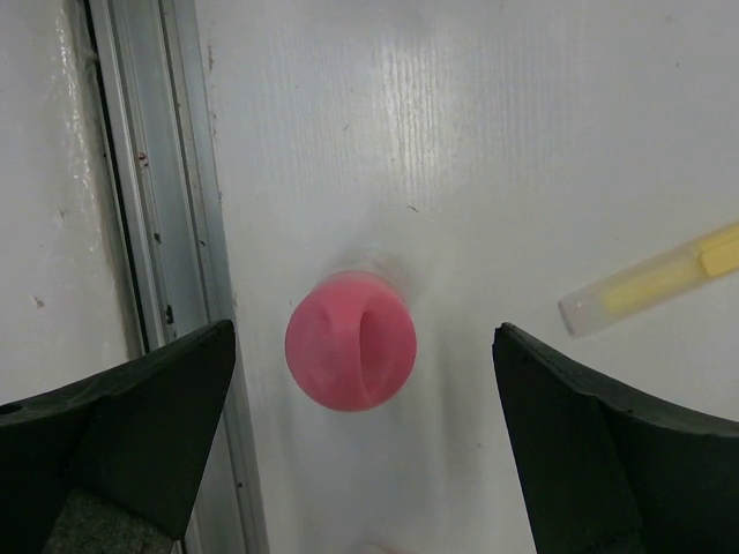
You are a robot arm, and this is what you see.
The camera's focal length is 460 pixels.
Right now, the pink stubby cylinder is 1.9 cm from the gripper tips.
